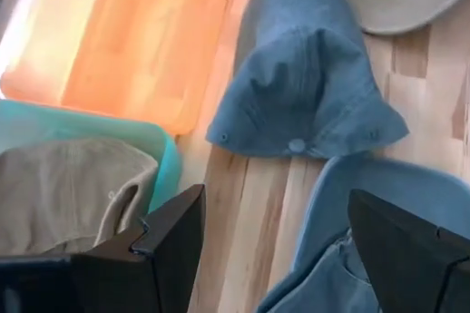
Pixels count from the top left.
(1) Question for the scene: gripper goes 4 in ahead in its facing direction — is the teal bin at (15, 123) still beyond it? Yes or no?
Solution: Yes.
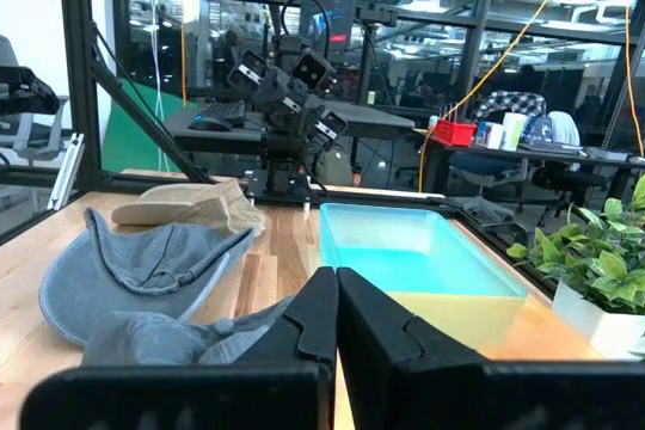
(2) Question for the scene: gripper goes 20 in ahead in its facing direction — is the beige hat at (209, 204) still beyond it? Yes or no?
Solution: No.
